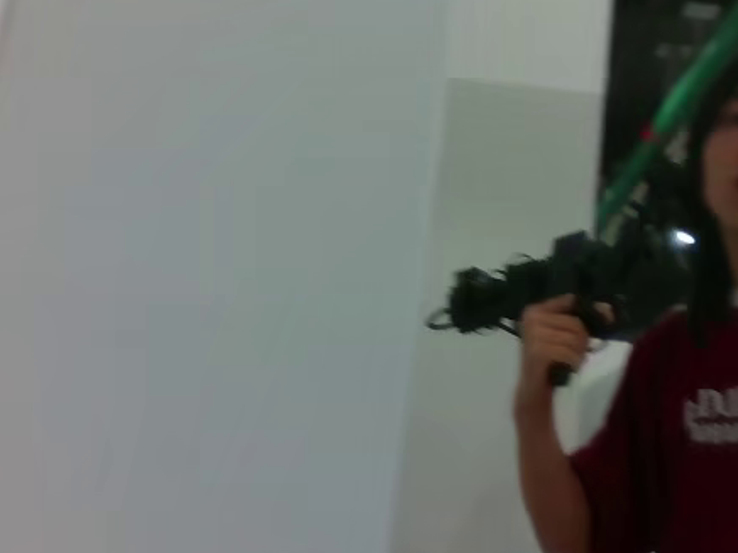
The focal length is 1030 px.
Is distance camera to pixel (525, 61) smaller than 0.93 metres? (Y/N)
N
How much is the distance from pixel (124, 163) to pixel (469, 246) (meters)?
about 1.03 metres
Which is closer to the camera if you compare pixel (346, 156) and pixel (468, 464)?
pixel (346, 156)
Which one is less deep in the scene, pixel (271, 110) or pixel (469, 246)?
pixel (271, 110)
